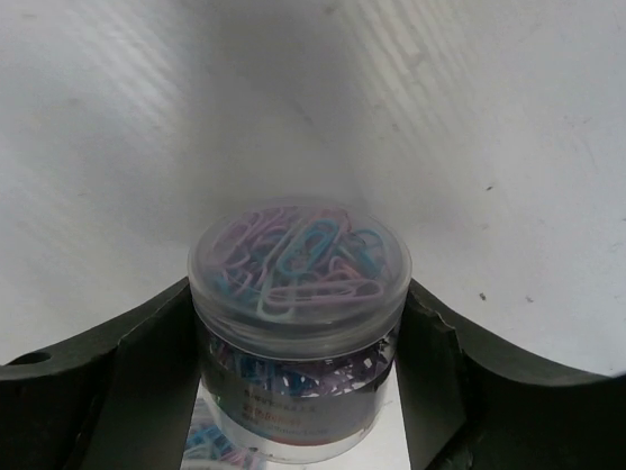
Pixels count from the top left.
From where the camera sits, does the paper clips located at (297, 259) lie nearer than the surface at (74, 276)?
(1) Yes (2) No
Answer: 1
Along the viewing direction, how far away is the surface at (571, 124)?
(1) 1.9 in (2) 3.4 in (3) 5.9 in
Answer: 3
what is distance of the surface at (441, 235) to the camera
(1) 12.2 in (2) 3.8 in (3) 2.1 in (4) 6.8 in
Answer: 4
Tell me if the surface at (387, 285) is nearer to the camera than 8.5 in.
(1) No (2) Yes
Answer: 2
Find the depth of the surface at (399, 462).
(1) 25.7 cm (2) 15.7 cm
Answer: 1
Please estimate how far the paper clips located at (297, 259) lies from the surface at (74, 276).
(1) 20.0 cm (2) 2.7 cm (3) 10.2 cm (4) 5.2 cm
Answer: 3
